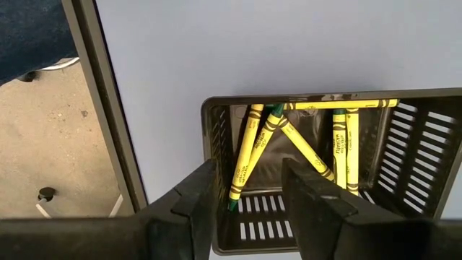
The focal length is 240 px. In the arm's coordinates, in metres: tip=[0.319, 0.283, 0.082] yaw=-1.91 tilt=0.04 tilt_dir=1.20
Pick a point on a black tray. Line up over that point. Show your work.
Black tray: at (216, 144)
Where the gripper would land: (249, 123)
Gap right in the picture ≈ -0.021 m
Gap up in the picture ≈ -0.004 m
Picture right, in the arm's axes = (cos(yaw), sin(yaw)) = (cos(-1.91), sin(-1.91)) = (-0.333, -0.943)
Picture up, in the arm's axes = (-sin(yaw), cos(yaw)) = (0.943, -0.333)
Move = gap right × picture right + gap up × picture up = -0.021 × (-0.333, -0.943) + (-0.004) × (0.943, -0.333) = (0.003, 0.021) m
New position = tip + move = (0.319, 0.283) + (0.003, 0.021) = (0.322, 0.304) m
Length of the move = √(0.003² + 0.021²) = 0.021 m
Lined up to begin with (within 0.02 m)? 0.021 ≥ 0.02, so no
